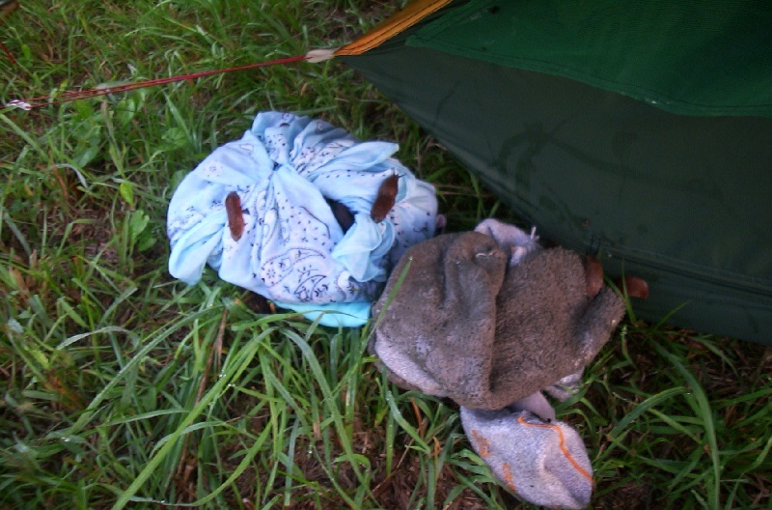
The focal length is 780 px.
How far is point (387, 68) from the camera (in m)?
0.830
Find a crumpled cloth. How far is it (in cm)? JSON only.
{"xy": [298, 216], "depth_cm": 79.8}
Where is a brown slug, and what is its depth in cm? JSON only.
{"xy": [234, 214], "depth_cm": 78.9}
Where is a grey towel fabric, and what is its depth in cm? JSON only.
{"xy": [489, 319], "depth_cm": 67.7}
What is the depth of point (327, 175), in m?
0.822
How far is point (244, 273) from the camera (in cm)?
80.4
